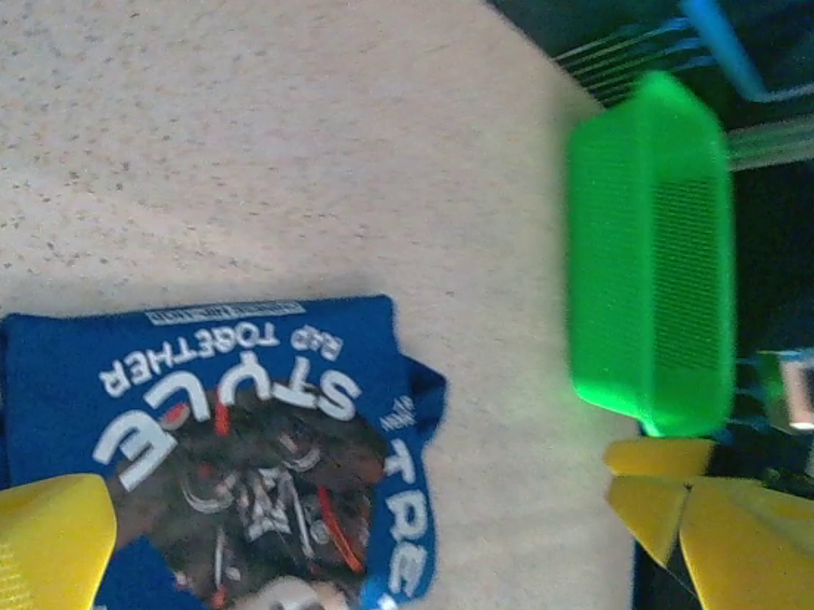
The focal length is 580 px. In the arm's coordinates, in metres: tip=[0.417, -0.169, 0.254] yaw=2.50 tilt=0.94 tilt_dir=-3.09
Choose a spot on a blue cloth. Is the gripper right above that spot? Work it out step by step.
Blue cloth: at (90, 385)
Where the gripper would land: (34, 401)
Offset right in the picture ≈ 0.023 m
Offset up in the picture ≈ 0.006 m
Picture right, in the arm's axes = (cos(yaw), sin(yaw)) = (cos(2.50), sin(2.50)) = (-0.801, 0.598)
Picture up, in the arm's axes = (-sin(yaw), cos(yaw)) = (-0.598, -0.801)
Move = offset right × picture right + offset up × picture up = 0.023 × (-0.801, 0.598) + 0.006 × (-0.598, -0.801) = (-0.022, 0.009) m
Target = tip + move = (0.417, -0.169) + (-0.022, 0.009) = (0.395, -0.160) m
Distance to move = √((-0.022)² + 0.009²) = 0.024 m
Lined up (within 0.02 m)? 0.024 ≥ 0.02, so no
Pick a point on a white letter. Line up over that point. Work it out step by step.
White letter: at (339, 389)
Where the gripper would land: (34, 401)
Offset right in the picture ≈ 0.168 m
Offset up in the picture ≈ -0.004 m
Picture right, in the arm's axes = (cos(yaw), sin(yaw)) = (cos(2.50), sin(2.50)) = (-0.801, 0.598)
Picture up, in the arm's axes = (-sin(yaw), cos(yaw)) = (-0.598, -0.801)
Move = offset right × picture right + offset up × picture up = 0.168 × (-0.801, 0.598) + (-0.004) × (-0.598, -0.801) = (-0.132, 0.104) m
Target = tip + move = (0.417, -0.169) + (-0.132, 0.104) = (0.285, -0.065) m
Distance to move = √((-0.132)² + 0.104²) = 0.168 m
Lined up before the move (within 0.02 m)? 0.168 ≥ 0.02, so no
